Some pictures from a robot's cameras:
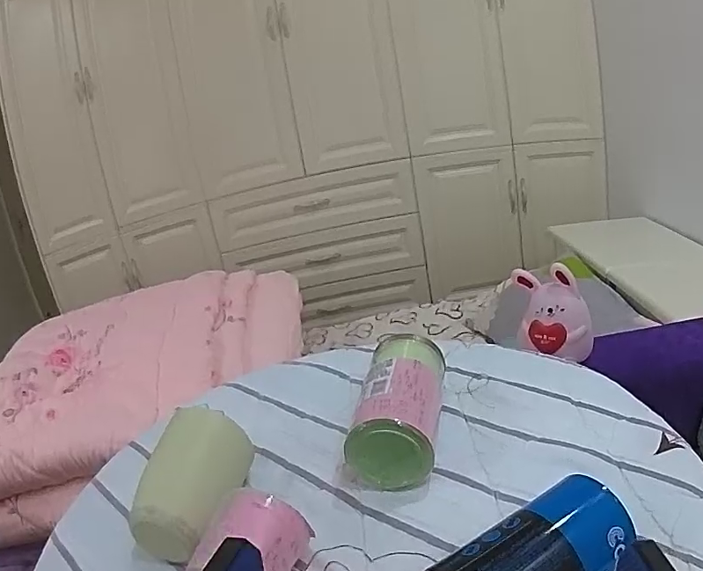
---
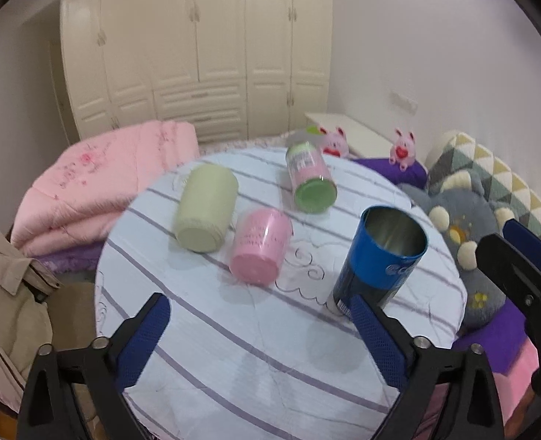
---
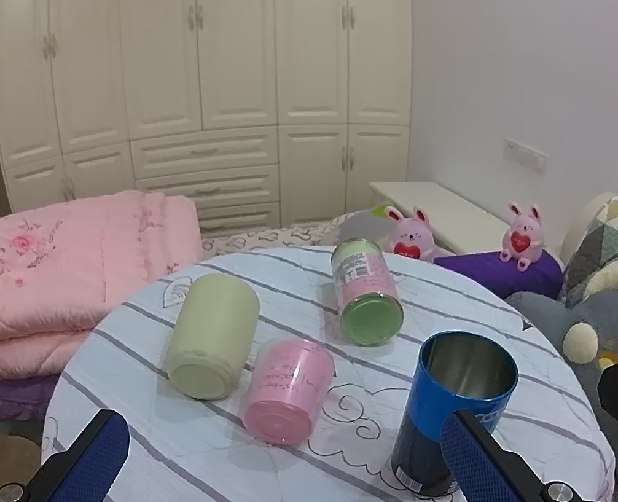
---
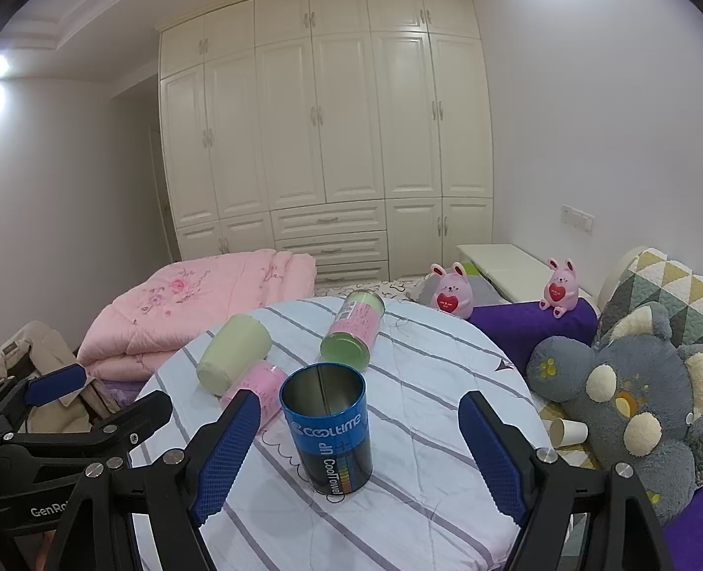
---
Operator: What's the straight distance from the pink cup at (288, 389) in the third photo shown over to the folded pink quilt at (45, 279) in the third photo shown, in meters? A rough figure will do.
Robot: 0.8
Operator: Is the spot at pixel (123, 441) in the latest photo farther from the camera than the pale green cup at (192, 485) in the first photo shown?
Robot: nope
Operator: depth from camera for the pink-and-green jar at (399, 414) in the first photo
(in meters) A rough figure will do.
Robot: 0.4
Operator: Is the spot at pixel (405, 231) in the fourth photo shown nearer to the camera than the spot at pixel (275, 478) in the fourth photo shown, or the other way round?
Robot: spot at pixel (275, 478) in the fourth photo shown
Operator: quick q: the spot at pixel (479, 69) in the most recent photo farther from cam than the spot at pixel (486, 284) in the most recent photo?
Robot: yep
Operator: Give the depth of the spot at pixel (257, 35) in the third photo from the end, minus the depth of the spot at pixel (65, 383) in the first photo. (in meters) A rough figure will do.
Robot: 0.3
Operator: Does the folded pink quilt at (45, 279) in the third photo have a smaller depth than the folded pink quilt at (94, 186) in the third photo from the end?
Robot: nope
